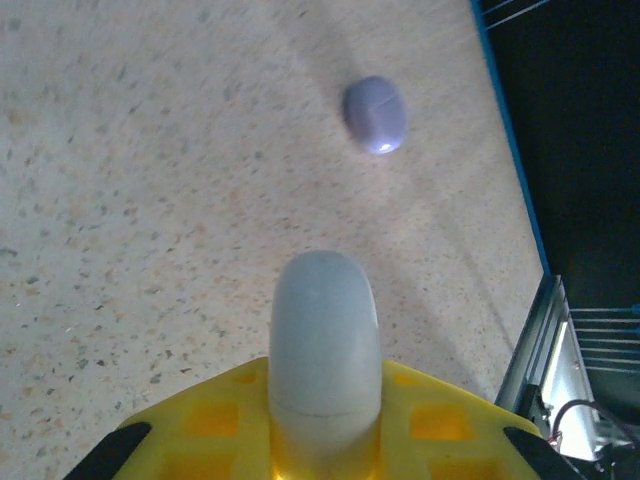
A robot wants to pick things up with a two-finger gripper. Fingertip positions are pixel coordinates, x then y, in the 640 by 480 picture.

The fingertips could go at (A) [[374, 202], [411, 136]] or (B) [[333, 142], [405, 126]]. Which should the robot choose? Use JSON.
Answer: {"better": "B", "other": "misses"}

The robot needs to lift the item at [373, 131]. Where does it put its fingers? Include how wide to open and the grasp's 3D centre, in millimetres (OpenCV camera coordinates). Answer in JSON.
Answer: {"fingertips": [[350, 66], [386, 169]], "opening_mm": 71, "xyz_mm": [33, -80, 258]}

